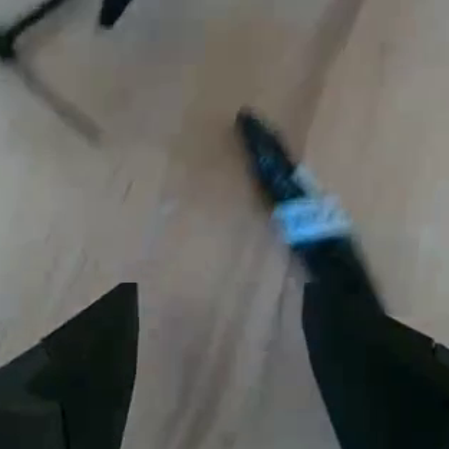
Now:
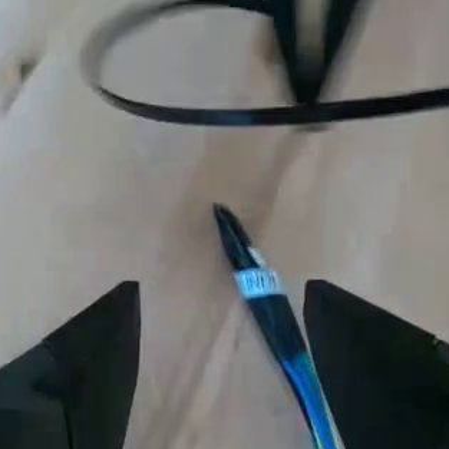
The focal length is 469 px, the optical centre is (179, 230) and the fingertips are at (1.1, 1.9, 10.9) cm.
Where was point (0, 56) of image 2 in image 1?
out of view
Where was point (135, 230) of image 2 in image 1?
[134, 154]
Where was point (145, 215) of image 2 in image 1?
[146, 132]
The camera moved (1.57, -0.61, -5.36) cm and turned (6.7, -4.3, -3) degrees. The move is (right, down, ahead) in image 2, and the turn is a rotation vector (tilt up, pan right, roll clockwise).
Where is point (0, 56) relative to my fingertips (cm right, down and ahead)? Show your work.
Match in image 1: out of view, so can't triangulate
Depth: about 22.3 cm
Right of the camera = (x - centre x) * depth / focal length = (0 - 179) * 22.3 / 469 = -8.5 cm
Down from the camera = (y - centre y) * depth / focal length = (56 - 230) * 22.3 / 469 = -8.3 cm
Offset = (right, down, depth) - fingertips = (-8.5, -8.3, 22.3) - (1.1, 1.9, 10.9) = (-9.6, -10.2, 11.4) cm
Between the fingers? no
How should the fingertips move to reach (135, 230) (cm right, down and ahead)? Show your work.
Match in image 1: (134, 154)
Lens distortion: small
Without the rotation = (134, 154) rotated by (-6.7, 4.3, 3) degrees = (172, 208)
Shift in x = 172 - 135 = 37 px
Pixels from centre = 172 - 179 = -7 px
Depth = (focal length * move right - pixels from centre * move ahead) / shift = (469 * 1.57 - (-7) * (-5.36)) / 37 = (736.33 - 37.52) / 37 = 698.81 / 37 = 18.9 cm
Right of the camera = (x - centre x) * depth / focal length = (135 - 179) * 18.9 / 469 = -1.8 cm
Down from the camera = (y - centre y) * depth / focal length = (230 - 230) * 18.9 / 469 = 0.0 cm
Offset = (right, down, depth) - fingertips = (-1.8, 0.0, 18.9) - (1.1, 1.9, 10.9) = (-2.9, -1.9, 8.0) cm
Between the fingers? no
